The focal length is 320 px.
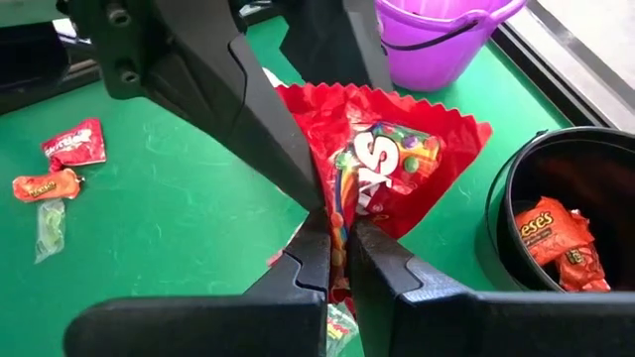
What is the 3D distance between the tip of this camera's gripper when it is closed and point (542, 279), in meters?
0.176

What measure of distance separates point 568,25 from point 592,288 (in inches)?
69.62

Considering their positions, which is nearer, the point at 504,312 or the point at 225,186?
the point at 504,312

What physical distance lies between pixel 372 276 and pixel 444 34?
299 mm

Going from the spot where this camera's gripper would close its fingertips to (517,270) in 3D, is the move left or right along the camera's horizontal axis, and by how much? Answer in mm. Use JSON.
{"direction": "right", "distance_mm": 134}

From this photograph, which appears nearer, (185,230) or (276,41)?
(185,230)

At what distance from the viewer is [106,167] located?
1.334 feet

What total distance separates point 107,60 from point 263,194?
292 millimetres

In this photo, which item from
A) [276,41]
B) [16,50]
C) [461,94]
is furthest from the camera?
[276,41]

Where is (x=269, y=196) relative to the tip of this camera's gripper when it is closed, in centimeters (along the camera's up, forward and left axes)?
(-0.5, 26.2, 6.4)

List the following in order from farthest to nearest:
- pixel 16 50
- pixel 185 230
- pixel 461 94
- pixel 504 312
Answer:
pixel 461 94 → pixel 185 230 → pixel 16 50 → pixel 504 312

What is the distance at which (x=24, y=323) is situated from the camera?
332 millimetres

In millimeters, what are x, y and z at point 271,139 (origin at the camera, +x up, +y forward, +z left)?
(10, 85, 12)

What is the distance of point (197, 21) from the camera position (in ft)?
0.253

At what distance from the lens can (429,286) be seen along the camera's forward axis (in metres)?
0.061

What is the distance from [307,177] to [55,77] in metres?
0.090

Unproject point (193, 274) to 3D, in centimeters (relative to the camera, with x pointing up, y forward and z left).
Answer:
(-10.4, 34.0, 12.9)

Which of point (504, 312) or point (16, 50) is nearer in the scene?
point (504, 312)

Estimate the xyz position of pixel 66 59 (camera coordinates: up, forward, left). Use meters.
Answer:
(0.039, 0.107, 0.083)

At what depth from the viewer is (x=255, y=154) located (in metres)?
0.093

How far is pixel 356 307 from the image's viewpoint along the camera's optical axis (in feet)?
0.295

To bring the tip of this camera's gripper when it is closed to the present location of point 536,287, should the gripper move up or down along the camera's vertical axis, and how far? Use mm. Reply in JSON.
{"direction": "down", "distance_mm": 58}

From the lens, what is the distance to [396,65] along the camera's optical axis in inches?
14.79

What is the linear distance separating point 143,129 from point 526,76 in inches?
19.96

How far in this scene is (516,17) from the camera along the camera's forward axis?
1.574m

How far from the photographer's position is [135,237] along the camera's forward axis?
0.363 metres

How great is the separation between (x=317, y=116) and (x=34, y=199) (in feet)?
1.456
